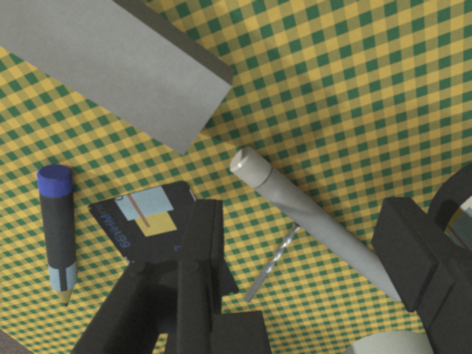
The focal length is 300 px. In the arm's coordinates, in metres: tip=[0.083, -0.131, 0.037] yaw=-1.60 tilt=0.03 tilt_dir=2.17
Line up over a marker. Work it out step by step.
Marker: pixel (310, 217)
Spot straight below the gripper: (296, 206)
Error right in the image ≈ 0.007 m
Error up in the image ≈ -0.006 m
Image right, in the arm's axes = (cos(yaw), sin(yaw)) = (cos(-1.60), sin(-1.60)) = (-0.029, -1.000)
Image up, in the arm's axes = (-sin(yaw), cos(yaw)) = (1.000, -0.029)
Move = error right × image right + error up × image up = 0.007 × (-0.029, -1.000) + (-0.006) × (1.000, -0.029) = (-0.006, -0.007) m
Goal = tip + move = (0.083, -0.131) + (-0.006, -0.007) = (0.077, -0.138) m
Distance to move = √((-0.006)² + (-0.007)²) = 0.009 m
Lined up before moving (within 0.02 m)? 0.009 < 0.02, so yes
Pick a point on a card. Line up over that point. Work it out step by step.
Card: pixel (151, 224)
Spot straight below the gripper: (296, 206)
Error right in the image ≈ -0.069 m
Error up in the image ≈ -0.022 m
Image right, in the arm's axes = (cos(yaw), sin(yaw)) = (cos(-1.60), sin(-1.60)) = (-0.029, -1.000)
Image up, in the arm's axes = (-sin(yaw), cos(yaw)) = (1.000, -0.029)
Move = error right × image right + error up × image up = -0.069 × (-0.029, -1.000) + (-0.022) × (1.000, -0.029) = (-0.020, 0.070) m
Goal = tip + move = (0.083, -0.131) + (-0.020, 0.070) = (0.063, -0.061) m
Distance to move = √((-0.020)² + 0.070²) = 0.073 m
Lined up before moving (within 0.02 m)? 0.073 ≥ 0.02, so no
